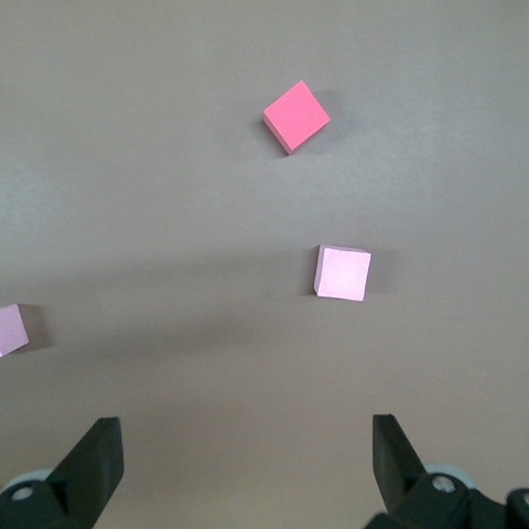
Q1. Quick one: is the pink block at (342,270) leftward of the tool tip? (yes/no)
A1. no

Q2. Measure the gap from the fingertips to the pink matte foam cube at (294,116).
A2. 42.0 cm

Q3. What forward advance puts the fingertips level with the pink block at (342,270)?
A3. 38.9 cm

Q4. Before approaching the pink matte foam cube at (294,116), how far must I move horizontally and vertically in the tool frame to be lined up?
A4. right by 3.5 cm, up by 19.7 cm

